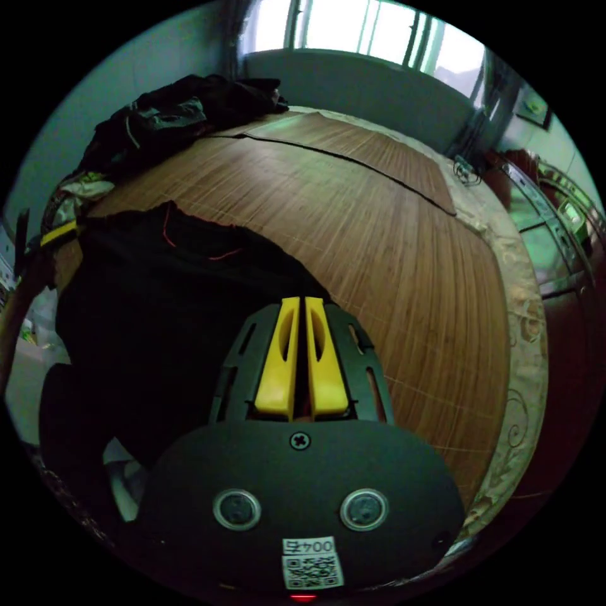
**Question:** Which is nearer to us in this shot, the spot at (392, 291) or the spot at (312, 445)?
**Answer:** the spot at (312, 445)

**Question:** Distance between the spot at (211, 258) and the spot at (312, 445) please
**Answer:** 9.2 in

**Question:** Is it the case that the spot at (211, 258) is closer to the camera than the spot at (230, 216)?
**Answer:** yes

